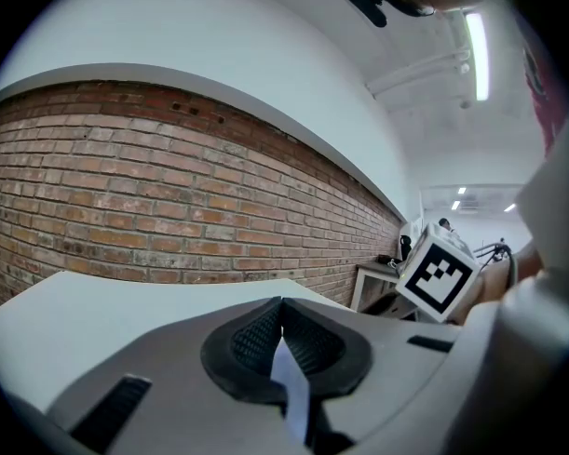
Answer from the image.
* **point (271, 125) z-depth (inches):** 24.4
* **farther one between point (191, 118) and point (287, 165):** point (287, 165)
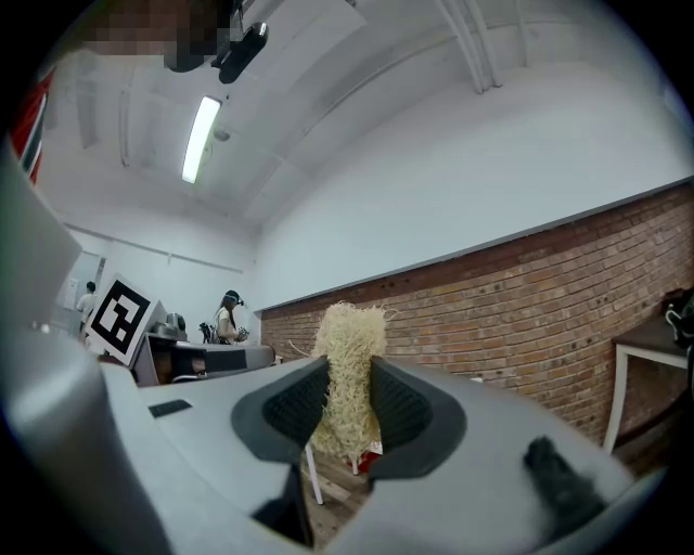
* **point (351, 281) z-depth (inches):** 49.5
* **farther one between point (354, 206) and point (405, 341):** point (354, 206)
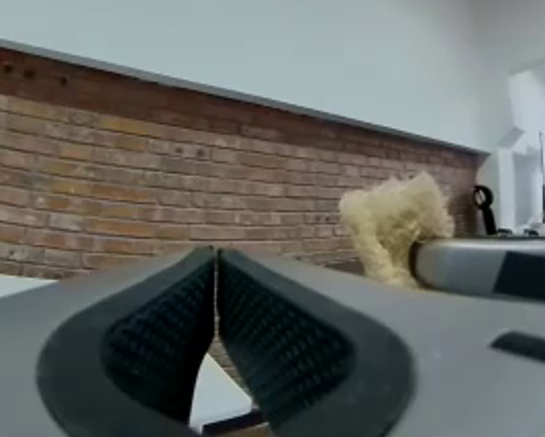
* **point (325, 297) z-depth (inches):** 3.4
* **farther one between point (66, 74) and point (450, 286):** point (66, 74)
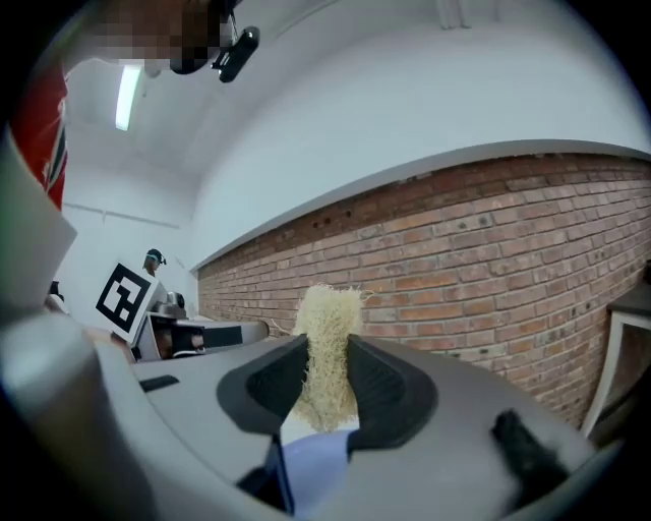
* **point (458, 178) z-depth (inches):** 18.4
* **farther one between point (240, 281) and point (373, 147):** point (240, 281)
